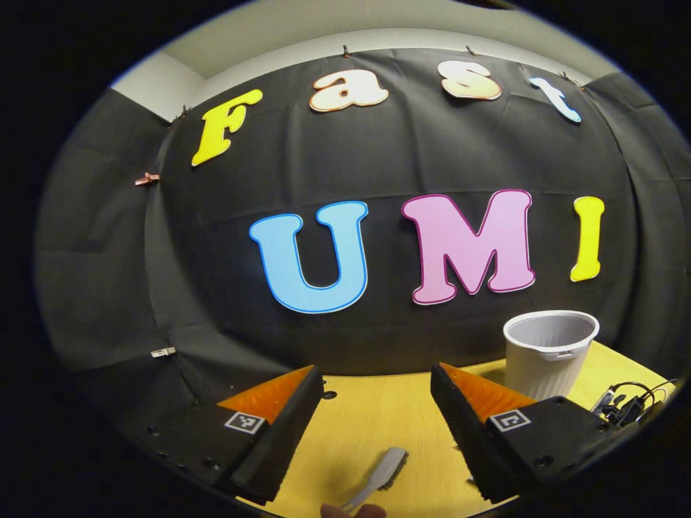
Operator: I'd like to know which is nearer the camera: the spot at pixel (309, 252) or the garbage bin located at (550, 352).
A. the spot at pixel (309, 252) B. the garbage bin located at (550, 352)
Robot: B
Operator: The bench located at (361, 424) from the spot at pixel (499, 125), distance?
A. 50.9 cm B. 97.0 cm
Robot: B
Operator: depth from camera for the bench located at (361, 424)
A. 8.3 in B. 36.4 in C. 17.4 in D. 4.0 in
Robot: C
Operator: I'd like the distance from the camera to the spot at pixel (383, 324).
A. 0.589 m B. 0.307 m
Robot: A
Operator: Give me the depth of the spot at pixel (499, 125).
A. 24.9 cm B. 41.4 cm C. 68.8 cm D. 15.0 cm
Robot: B
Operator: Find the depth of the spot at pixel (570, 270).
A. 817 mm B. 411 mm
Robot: B
